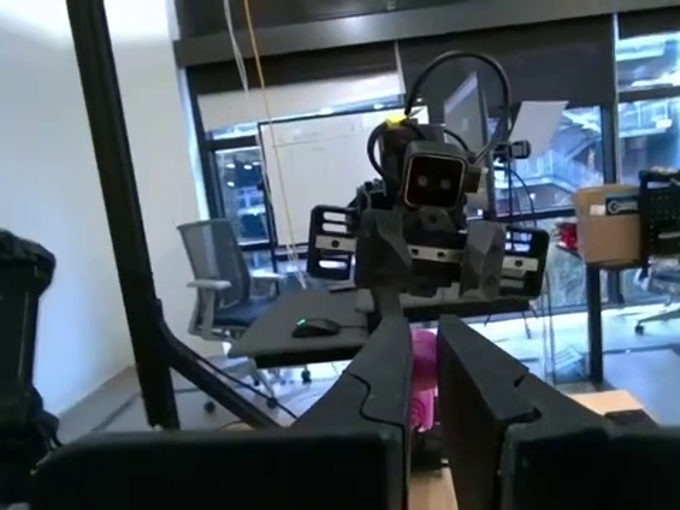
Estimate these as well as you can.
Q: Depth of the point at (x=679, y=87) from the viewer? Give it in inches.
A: In this image, the depth of the point at (x=679, y=87) is roughly 125.3 in.
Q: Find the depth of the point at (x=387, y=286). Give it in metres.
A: Measured from the camera, the point at (x=387, y=286) is 0.329 m away.
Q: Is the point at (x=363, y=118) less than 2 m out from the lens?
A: Nope.
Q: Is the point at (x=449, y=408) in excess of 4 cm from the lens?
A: Yep.
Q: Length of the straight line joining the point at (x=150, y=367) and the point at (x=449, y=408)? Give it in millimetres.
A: The direct distance between the point at (x=150, y=367) and the point at (x=449, y=408) works out to 694 mm.
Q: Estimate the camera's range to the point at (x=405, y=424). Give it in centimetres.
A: Seen from the camera, the point at (x=405, y=424) lies at a depth of 6.1 cm.
